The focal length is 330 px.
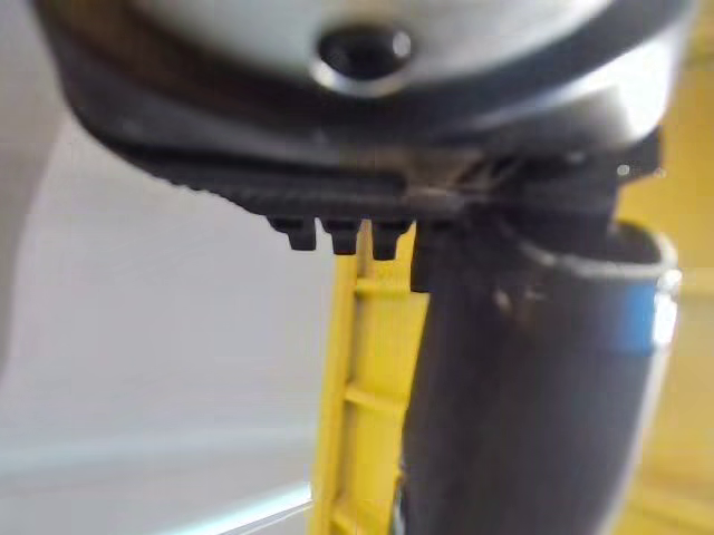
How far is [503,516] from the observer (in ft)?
0.19

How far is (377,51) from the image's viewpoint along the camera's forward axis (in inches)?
1.91

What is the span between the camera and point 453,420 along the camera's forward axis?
6.5 centimetres

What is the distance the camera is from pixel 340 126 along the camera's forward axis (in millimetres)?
51

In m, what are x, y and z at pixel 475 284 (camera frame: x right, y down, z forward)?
(0.019, 0.000, 0.062)

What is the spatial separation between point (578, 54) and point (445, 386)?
0.06 meters

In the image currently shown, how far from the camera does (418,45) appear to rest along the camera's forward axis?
0.05 meters

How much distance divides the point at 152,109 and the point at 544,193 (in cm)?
6.2

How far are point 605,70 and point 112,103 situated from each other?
71 millimetres

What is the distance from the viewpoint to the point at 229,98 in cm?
4.8

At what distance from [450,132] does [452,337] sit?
3.7 cm

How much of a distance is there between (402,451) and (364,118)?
0.228 ft

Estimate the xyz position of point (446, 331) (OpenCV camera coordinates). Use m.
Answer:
(0.015, 0.009, 0.066)

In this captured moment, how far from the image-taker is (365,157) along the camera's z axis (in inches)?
2.10

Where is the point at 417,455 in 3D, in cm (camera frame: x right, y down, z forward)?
(0.9, 3.5, 6.9)

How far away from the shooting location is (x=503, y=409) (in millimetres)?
59

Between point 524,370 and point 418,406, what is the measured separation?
0.02 m

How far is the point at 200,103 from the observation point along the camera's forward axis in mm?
48
